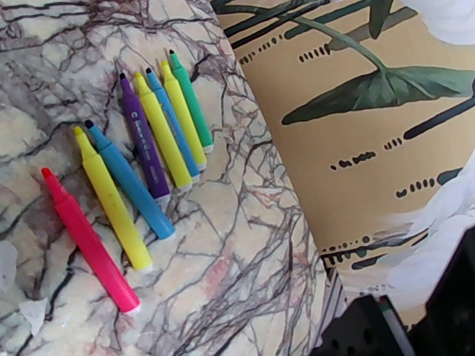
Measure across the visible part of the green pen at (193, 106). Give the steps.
Actual size ≈ 12.1 cm
Endpoints: (171, 50), (211, 150)
Size in the image = √((211 - 171)² + (150 - 50)²) = 108 px
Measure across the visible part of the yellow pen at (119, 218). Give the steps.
Actual size ≈ 12.3 cm
Endpoints: (74, 127), (146, 271)
Size in the image = √((146 - 74)² + (271 - 127)²) = 161 px
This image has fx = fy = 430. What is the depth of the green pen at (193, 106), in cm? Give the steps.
Depth = focal length × actual size / size in the image = 430 × 12.1 / 108 = 48.2 cm
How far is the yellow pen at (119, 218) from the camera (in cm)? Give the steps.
Depth = focal length × actual size / size in the image = 430 × 12.3 / 161 = 32.9 cm
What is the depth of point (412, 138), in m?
0.64
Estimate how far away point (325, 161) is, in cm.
71.0
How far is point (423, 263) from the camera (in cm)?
68.7
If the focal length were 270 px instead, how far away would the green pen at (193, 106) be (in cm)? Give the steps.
Depth = focal length × actual size / size in the image = 270 × 12.1 / 108 = 30.2 cm
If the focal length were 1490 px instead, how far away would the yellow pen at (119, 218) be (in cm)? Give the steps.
Depth = focal length × actual size / size in the image = 1490 × 12.3 / 161 = 113.8 cm
